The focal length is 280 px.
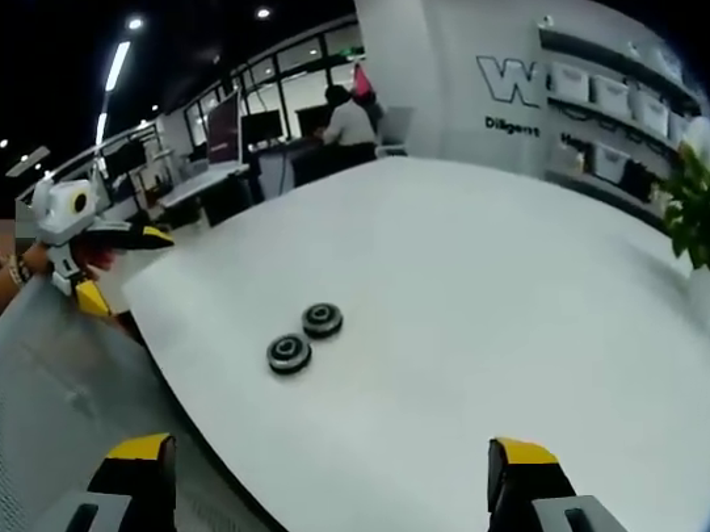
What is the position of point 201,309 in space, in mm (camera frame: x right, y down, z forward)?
(-216, 56, 345)

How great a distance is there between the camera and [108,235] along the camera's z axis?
0.768 ft

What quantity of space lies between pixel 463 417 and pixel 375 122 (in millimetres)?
2523

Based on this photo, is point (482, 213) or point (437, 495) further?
point (482, 213)

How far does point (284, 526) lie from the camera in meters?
0.121

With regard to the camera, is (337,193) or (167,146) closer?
(337,193)

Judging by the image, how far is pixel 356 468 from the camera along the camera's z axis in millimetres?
161

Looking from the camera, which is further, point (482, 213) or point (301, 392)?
point (482, 213)

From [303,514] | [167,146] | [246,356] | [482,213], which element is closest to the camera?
[303,514]

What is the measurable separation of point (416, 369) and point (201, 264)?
426mm

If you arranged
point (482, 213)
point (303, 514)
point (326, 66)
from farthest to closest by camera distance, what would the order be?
point (326, 66)
point (482, 213)
point (303, 514)

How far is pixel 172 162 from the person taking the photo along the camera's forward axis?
327.6cm

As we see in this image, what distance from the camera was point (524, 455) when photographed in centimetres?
6.9

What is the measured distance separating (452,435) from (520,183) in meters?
0.896

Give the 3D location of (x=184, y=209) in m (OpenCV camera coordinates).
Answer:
(-2.074, -0.769, 2.920)

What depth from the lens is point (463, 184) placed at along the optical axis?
2.465ft

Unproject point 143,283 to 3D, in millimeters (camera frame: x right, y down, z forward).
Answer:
(-426, 20, 443)

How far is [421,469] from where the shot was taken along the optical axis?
15.6 centimetres

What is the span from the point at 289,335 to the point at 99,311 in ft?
0.633

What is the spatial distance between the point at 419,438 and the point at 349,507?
7.6cm

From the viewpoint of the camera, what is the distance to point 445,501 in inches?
5.18

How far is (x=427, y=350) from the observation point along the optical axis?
25.5cm

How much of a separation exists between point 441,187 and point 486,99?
75.68 inches
